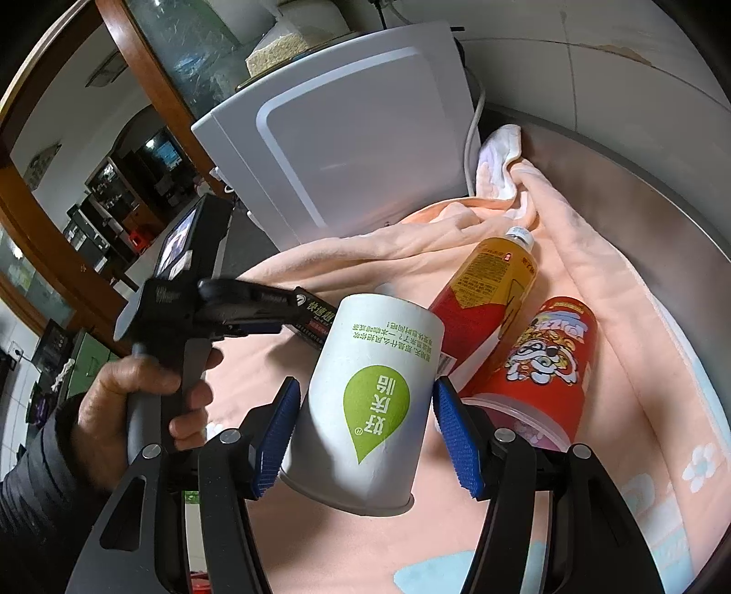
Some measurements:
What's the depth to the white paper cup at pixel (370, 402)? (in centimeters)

That's 9.6 cm.

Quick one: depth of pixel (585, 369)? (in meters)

Around 0.135 m.

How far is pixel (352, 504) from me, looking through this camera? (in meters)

0.081 m, roughly.

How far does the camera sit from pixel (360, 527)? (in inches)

Approximately 7.0 in.

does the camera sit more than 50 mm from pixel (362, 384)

yep

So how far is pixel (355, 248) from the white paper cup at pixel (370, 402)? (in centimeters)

About 23.8 cm.

